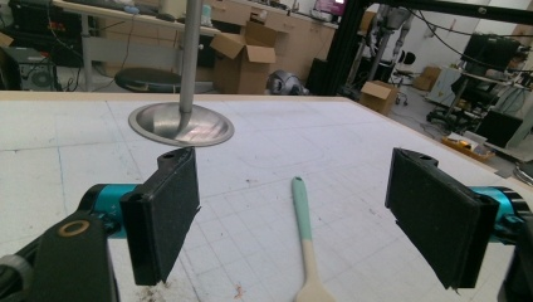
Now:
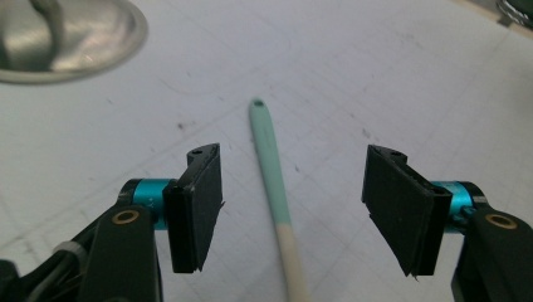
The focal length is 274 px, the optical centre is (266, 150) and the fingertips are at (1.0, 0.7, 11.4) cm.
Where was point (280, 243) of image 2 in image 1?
[303, 251]
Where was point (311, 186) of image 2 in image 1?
[328, 229]
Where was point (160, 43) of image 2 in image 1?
[240, 139]
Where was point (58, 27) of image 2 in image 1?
[186, 121]
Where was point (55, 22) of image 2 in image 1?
[186, 118]
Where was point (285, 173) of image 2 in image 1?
[312, 218]
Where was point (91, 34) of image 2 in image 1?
[199, 127]
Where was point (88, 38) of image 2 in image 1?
[198, 129]
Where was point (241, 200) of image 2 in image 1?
[281, 225]
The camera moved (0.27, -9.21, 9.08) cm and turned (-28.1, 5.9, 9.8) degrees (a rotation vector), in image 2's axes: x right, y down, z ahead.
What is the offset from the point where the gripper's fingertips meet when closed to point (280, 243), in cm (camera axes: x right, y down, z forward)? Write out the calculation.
Match in image 1: (303, 251)
Lens distortion: small
Without the rotation = (303, 251) rotated by (28.1, -5.9, -9.8) degrees = (277, 107)
Shift in y = 107 - 243 = -136 px
Pixels from centre = 107 - 150 = -43 px
Depth = (focal length · move down - pixels from centre · move ahead) / shift = (274 · (-9.21) - (-43) · 9.08) / (-136) = (-2523.54 - (-390.44)) / (-136) = -2133.1 / (-136) = 15.7 cm
Right of the camera = (x - centre x) · depth / focal length = (280 - 266) · 15.7 / 274 = 0.8 cm
Down from the camera = (y - centre y) · depth / focal length = (243 - 150) · 15.7 / 274 = 5.3 cm
Offset = (right, down, depth) - fingertips = (0.8, 5.3, 15.7) - (1.0, 0.7, 11.4) = (-0.2, 4.6, 4.3) cm
Between the fingers? no
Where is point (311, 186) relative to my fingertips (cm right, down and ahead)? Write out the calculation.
Match in image 1: (328, 229)
Lens distortion: small
Without the rotation = (328, 229) rotated by (28.1, -5.9, -9.8) degrees = (299, 83)
Shift in y = 83 - 186 = -103 px
Pixels from centre = 83 - 150 = -67 px
Depth = (focal length · move down - pixels from centre · move ahead) / shift = (274 · (-9.21) - (-67) · 9.08) / (-103) = (-2523.54 - (-608.36)) / (-103) = -1915.18 / (-103) = 18.6 cm
Right of the camera = (x - centre x) · depth / focal length = (311 - 266) · 18.6 / 274 = 3.1 cm
Down from the camera = (y - centre y) · depth / focal length = (186 - 150) · 18.6 / 274 = 2.4 cm
Offset = (right, down, depth) - fingertips = (3.1, 2.4, 18.6) - (1.0, 0.7, 11.4) = (2.1, 1.7, 7.2) cm
Between the fingers? no
